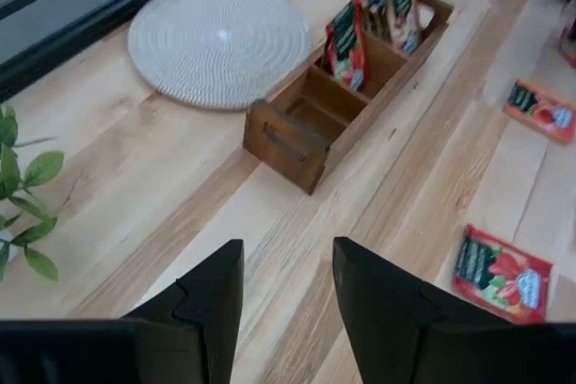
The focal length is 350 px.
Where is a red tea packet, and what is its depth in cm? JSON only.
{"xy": [502, 276], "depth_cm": 28.2}
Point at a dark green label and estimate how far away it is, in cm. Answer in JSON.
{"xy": [524, 97], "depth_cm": 38.2}
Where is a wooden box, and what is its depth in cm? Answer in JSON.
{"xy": [315, 116], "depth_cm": 33.2}
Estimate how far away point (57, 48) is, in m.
0.338
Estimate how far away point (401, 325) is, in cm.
6.5
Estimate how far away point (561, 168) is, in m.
0.345
